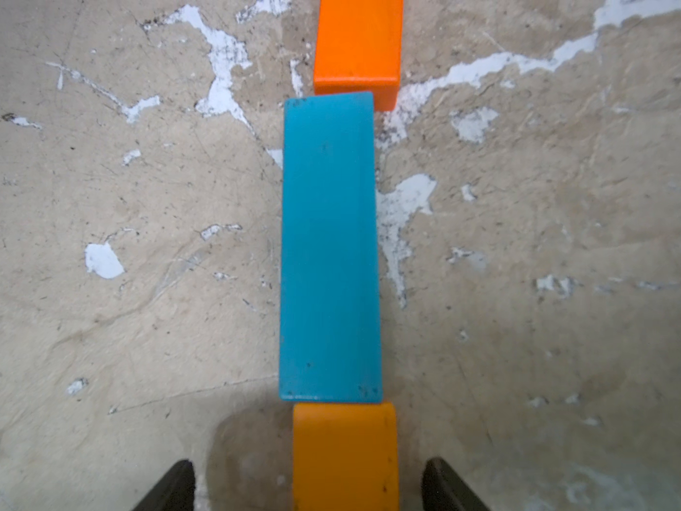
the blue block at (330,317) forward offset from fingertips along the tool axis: 2 cm.
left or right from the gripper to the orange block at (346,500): Right.
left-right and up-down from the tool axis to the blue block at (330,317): 1 cm right, 4 cm up.
